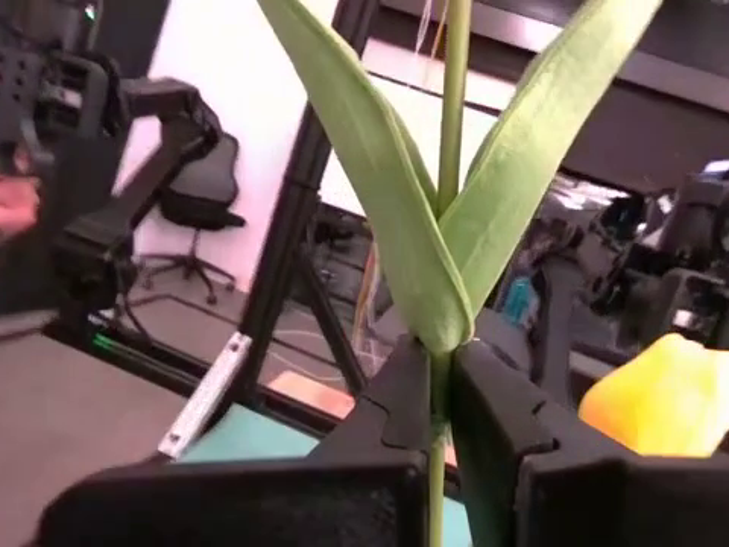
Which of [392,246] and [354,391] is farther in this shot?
[354,391]

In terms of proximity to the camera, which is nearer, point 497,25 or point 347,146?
point 347,146

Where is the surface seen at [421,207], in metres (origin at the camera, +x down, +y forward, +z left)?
(-0.013, 0.096, -0.011)

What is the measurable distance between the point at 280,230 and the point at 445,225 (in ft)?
1.608

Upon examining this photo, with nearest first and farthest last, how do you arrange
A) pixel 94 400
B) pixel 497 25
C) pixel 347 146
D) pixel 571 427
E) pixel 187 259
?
pixel 571 427, pixel 347 146, pixel 94 400, pixel 497 25, pixel 187 259

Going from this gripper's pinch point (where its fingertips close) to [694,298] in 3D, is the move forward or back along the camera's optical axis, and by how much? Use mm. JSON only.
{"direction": "forward", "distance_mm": 165}

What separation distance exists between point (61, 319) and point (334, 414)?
1.258 ft

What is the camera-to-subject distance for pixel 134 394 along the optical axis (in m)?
0.612

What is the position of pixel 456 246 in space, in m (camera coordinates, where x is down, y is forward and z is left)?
(-0.005, 0.098, -0.019)

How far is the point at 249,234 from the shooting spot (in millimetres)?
3490

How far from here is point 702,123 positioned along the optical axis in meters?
2.895

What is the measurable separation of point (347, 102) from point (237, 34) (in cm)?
341.4

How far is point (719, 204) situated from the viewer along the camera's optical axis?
0.338 metres

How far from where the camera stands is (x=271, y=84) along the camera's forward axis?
10.576ft

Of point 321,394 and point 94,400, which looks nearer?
point 94,400

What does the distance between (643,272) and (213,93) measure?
10.609 feet

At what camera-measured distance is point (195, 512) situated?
36 millimetres

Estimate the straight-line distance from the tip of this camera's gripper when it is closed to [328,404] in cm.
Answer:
62.5

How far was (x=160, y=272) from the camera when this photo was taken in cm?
354.1

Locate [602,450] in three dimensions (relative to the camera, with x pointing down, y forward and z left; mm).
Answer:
(22, 58, -29)

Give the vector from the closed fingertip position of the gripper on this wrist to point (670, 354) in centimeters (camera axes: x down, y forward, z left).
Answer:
(0.4, 1.8, -6.3)

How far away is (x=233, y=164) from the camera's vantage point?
343.7cm

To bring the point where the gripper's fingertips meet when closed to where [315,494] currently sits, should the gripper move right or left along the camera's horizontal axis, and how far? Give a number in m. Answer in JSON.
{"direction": "left", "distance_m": 0.023}

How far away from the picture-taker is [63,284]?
0.661 meters

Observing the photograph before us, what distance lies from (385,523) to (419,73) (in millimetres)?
3399

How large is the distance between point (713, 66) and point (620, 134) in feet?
2.103

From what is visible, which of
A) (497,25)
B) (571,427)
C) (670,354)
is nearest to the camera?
(571,427)
